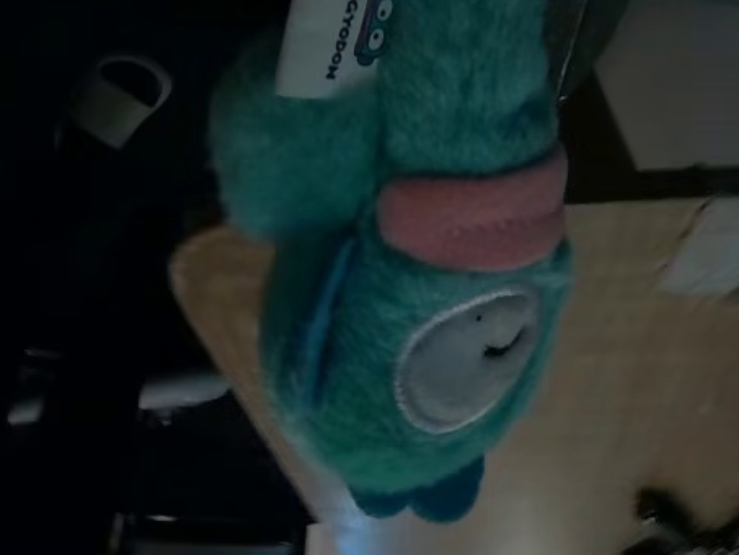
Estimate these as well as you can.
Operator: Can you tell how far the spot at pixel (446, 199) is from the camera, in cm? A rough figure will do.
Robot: The spot at pixel (446, 199) sits about 8 cm away.
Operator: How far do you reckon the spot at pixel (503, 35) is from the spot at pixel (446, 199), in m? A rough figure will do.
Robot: About 0.02 m apart.
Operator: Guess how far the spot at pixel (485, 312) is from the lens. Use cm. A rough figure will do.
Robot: Depth: 9 cm.
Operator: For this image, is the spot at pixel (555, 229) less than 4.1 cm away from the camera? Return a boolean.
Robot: False
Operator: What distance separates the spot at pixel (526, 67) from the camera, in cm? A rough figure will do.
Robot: About 7 cm.
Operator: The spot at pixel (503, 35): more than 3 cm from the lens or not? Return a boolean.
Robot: True
